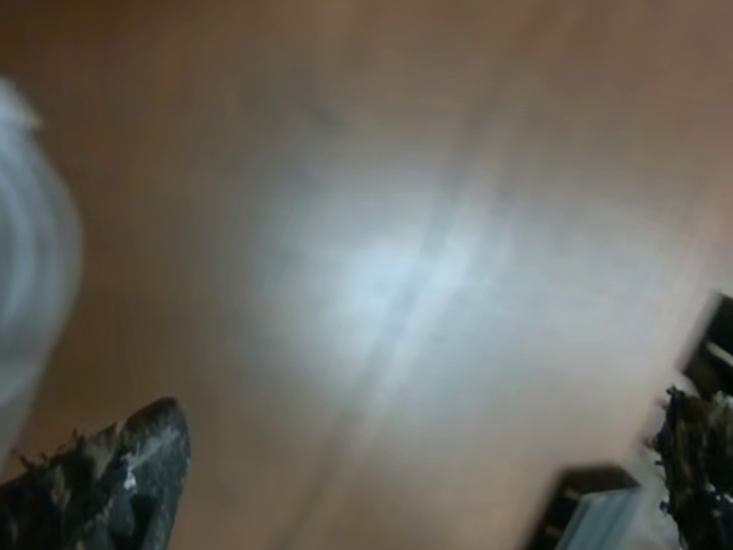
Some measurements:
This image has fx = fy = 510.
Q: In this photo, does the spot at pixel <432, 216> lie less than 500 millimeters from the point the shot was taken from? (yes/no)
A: yes
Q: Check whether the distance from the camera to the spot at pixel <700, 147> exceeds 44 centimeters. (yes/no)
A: no
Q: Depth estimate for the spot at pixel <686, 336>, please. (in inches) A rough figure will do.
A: 12 inches
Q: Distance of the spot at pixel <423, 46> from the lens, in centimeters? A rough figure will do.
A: 17 centimeters
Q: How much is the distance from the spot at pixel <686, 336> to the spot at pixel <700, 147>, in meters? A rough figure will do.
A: 0.12 meters
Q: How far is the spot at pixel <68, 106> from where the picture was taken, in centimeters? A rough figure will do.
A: 14 centimeters
